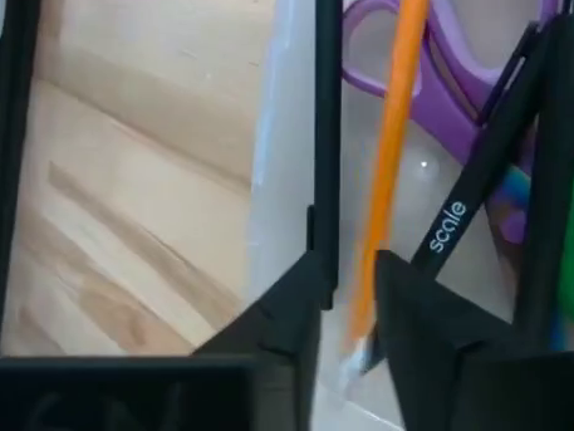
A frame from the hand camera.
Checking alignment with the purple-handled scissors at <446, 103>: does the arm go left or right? right
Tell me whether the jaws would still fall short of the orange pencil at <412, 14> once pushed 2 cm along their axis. yes
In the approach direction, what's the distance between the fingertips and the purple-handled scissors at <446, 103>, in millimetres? 39
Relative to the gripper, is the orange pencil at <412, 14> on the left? no
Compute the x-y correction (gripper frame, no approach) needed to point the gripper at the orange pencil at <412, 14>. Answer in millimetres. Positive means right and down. 20, -67
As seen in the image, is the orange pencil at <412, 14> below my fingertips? no
